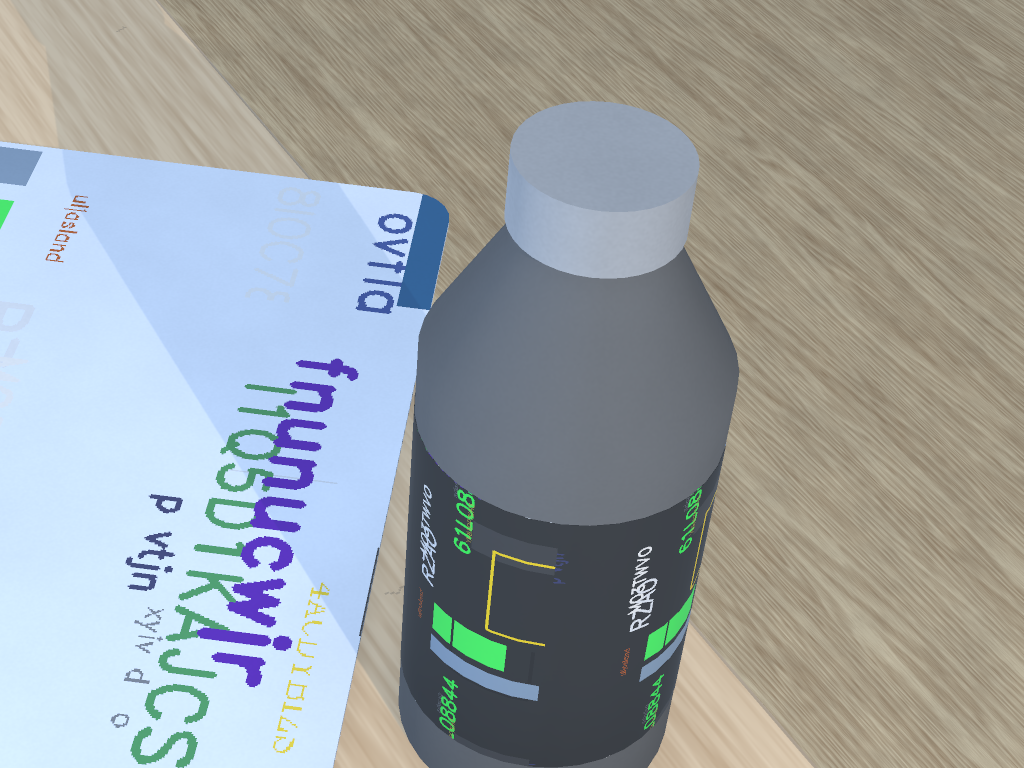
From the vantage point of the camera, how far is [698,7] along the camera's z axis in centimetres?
232.8

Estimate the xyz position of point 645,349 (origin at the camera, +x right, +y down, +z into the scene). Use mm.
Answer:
(21, -6, 301)

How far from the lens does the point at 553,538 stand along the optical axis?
0.315 m

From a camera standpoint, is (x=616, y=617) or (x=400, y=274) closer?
(x=616, y=617)

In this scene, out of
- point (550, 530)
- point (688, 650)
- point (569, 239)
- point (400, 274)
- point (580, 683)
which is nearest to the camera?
point (569, 239)

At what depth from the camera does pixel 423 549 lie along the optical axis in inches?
13.31

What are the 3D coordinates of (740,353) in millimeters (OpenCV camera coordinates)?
(225, -30, 1844)

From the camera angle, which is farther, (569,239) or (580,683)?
(580,683)

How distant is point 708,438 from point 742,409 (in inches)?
58.36

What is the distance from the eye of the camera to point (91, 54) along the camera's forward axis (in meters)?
0.553

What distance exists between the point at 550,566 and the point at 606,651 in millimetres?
26

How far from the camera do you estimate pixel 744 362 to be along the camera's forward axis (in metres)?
1.834

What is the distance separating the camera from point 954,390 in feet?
5.994

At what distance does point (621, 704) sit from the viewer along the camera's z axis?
350mm

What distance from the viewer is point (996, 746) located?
59.34 inches

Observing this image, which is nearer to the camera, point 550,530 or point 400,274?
point 550,530

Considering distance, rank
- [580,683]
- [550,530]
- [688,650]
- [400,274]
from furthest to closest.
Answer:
[400,274] → [688,650] → [580,683] → [550,530]

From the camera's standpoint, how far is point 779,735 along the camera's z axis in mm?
386

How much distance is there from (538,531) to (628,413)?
0.027 meters

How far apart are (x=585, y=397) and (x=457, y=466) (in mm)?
28

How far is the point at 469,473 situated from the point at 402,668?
74 mm

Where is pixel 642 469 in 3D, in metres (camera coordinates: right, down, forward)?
(0.021, 0.014, 0.306)

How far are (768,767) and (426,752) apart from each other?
0.070m
